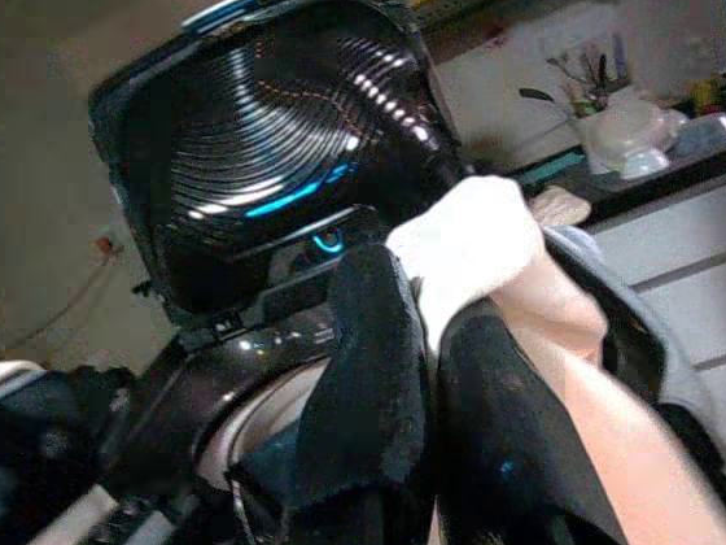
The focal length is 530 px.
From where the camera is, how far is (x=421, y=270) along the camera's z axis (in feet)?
0.287

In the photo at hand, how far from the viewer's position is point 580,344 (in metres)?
0.110

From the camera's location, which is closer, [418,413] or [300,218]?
[418,413]

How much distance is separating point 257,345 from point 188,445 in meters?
0.153

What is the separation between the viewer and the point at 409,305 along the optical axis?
0.243 feet

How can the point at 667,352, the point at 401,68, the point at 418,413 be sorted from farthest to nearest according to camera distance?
the point at 401,68 > the point at 667,352 > the point at 418,413

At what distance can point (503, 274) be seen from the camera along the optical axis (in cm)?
8.3

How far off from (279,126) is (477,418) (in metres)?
0.654

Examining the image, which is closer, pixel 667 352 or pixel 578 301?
pixel 578 301

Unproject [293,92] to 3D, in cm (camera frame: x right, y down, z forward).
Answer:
(-8.8, -22.9, 66.4)

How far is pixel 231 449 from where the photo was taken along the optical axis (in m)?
0.664

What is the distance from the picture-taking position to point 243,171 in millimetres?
683

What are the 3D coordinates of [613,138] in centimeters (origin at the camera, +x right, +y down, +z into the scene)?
(50.8, -27.2, 103.7)

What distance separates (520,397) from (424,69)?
26.39 inches

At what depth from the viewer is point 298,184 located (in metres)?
0.681

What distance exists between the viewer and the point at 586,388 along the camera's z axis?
3.91 inches

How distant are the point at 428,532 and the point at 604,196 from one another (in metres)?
0.947

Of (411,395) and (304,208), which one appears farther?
(304,208)

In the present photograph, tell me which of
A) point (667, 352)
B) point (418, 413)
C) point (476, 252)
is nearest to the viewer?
point (418, 413)

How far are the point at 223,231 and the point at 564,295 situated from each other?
25.10 inches

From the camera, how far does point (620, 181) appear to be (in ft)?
3.083

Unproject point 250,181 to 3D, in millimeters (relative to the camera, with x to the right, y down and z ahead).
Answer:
(-145, -119, 684)
